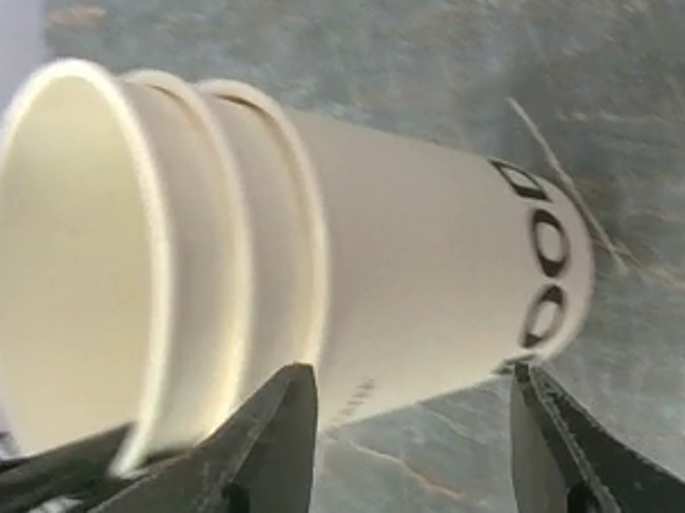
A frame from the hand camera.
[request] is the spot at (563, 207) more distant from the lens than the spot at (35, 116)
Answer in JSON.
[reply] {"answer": true}
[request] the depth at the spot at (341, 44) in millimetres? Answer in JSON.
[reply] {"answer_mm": 350}
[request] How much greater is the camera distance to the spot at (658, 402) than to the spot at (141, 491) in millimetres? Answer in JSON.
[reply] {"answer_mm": 170}
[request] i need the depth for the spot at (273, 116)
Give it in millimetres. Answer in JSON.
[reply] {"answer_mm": 183}
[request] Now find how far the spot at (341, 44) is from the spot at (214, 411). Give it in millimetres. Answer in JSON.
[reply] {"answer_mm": 215}
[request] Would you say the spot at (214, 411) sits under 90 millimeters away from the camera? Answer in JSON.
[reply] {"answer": false}
